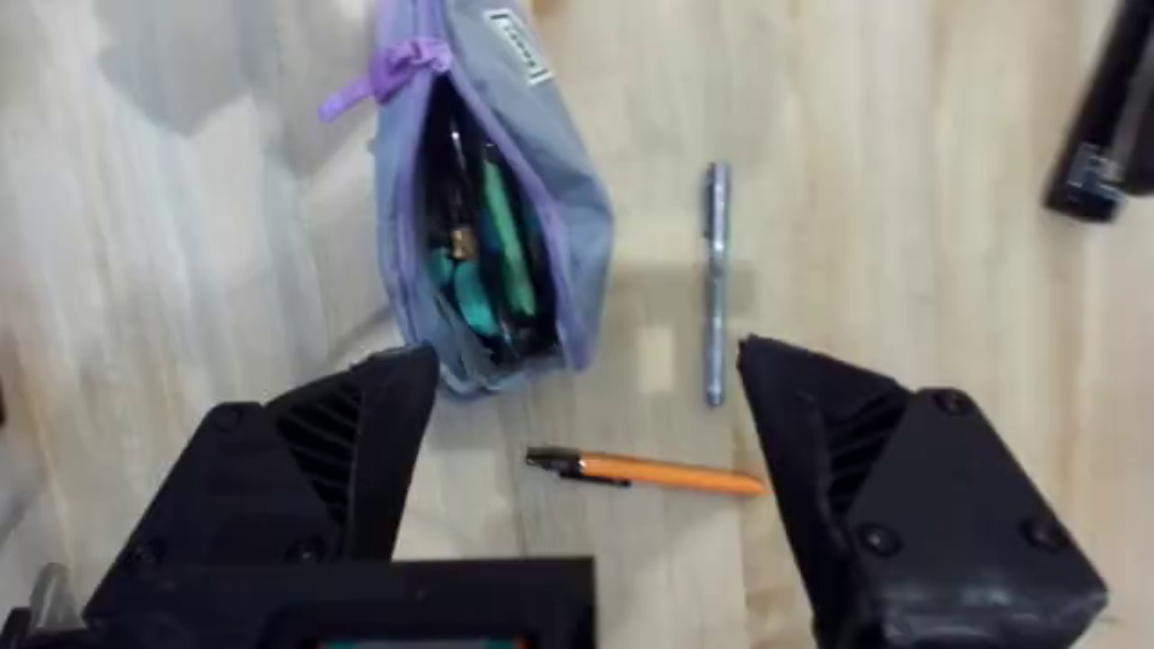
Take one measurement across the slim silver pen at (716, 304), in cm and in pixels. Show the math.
Physical size ≈ 14.1 cm
Edges: (716, 163), (716, 406)
Size in pixels = 406 − 163 = 243 px
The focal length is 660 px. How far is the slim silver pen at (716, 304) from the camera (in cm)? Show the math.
Depth = focal length × physical size / size in pixels = 660 × 14.1 / 243 = 38.3 cm
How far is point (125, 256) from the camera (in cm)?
36.3
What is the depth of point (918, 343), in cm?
40.2
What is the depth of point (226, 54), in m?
0.354
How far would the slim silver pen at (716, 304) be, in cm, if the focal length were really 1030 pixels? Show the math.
Depth = focal length × physical size / size in pixels = 1030 × 14.1 / 243 = 59.8 cm
